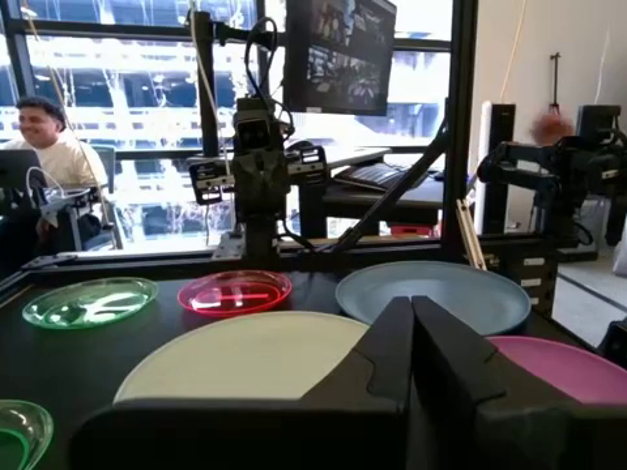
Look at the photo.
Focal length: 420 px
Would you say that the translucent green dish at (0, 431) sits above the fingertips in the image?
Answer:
No.
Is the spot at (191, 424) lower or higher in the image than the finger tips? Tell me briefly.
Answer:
The spot at (191, 424) is lower in the image.
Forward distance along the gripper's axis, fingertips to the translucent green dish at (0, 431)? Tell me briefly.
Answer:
Around 17.1 cm to go.
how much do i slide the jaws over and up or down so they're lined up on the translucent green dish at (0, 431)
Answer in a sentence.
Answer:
The offset is 31.2 cm left and 21.0 cm down.
